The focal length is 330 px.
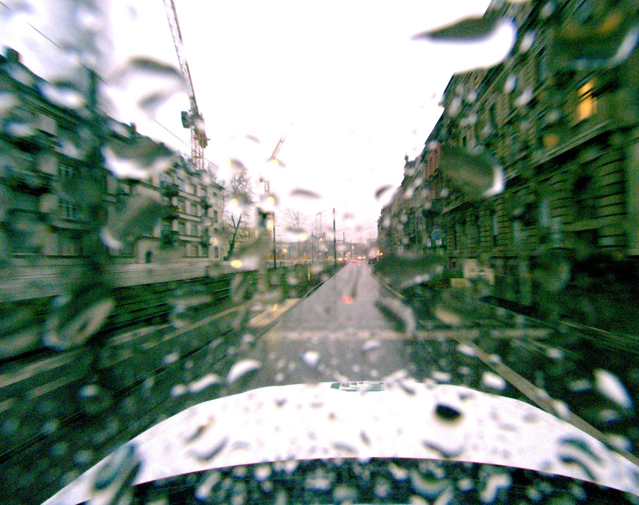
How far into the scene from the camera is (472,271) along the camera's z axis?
55.4ft

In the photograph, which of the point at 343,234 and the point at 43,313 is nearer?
the point at 43,313

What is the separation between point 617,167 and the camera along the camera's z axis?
38.9 ft

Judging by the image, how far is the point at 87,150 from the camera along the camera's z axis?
367cm

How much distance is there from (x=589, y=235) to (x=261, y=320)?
16.5 meters

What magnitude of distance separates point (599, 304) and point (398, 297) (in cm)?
633

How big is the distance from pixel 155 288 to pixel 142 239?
73.7 ft

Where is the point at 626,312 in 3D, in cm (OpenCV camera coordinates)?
(783, 150, 765)

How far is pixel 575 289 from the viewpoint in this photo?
12406mm

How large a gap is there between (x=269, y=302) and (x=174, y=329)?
235 inches

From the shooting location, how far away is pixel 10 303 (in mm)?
14654

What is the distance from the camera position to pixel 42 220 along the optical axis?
28.7 m

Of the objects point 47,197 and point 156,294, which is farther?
point 47,197

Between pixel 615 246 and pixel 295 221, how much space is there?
1565 cm

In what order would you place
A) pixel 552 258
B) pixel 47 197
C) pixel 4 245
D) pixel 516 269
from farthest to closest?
pixel 47 197
pixel 4 245
pixel 516 269
pixel 552 258

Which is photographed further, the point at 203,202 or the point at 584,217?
the point at 203,202

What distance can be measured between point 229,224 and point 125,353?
2711 inches

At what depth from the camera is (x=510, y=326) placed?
685 centimetres

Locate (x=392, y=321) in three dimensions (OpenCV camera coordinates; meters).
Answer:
(1.78, 1.64, 7.81)

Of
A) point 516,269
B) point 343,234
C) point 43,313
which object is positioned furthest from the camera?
point 343,234

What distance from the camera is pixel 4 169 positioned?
26300 millimetres

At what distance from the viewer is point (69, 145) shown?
142 inches

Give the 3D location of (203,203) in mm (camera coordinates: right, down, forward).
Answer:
(-18166, -7659, 55258)
